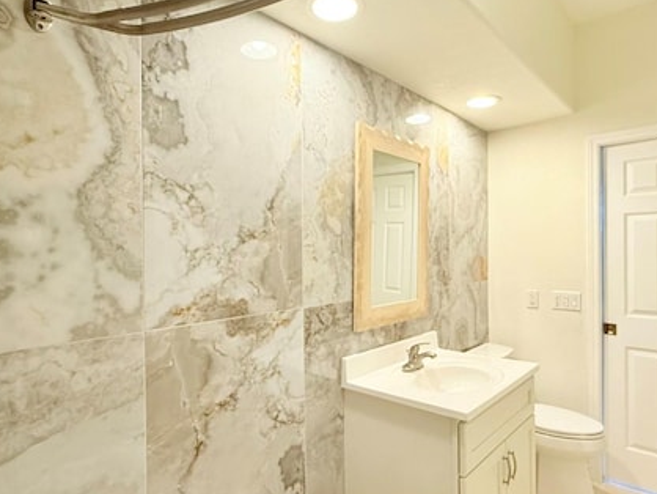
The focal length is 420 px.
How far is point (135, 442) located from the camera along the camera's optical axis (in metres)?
1.09

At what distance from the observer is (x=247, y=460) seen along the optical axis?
1.34 m

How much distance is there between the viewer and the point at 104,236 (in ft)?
3.43

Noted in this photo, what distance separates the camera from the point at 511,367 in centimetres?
182

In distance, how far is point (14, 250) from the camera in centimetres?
91

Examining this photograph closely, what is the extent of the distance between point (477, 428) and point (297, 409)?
0.64 meters

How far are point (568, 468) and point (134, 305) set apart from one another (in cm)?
232

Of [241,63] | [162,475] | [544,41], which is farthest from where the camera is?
[544,41]

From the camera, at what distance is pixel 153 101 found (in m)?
1.14

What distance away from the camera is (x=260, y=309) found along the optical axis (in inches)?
54.5

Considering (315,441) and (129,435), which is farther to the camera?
(315,441)

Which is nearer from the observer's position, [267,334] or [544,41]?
[267,334]

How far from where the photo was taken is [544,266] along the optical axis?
8.49ft

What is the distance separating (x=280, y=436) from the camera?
144 centimetres

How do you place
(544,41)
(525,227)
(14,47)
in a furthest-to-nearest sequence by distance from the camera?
(525,227), (544,41), (14,47)

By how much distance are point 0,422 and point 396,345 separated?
1.45 m

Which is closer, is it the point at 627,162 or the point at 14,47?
the point at 14,47

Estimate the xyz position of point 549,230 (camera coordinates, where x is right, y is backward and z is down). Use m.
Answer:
(1.39, -2.58, -0.10)

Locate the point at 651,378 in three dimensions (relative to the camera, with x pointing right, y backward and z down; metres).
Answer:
(1.83, -2.29, 0.74)

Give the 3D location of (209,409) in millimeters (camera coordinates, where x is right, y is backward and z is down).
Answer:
(-352, -1250, 487)

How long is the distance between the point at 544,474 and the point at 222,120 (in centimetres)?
241

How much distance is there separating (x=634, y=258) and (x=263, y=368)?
7.29ft

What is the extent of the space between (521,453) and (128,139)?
6.16 feet
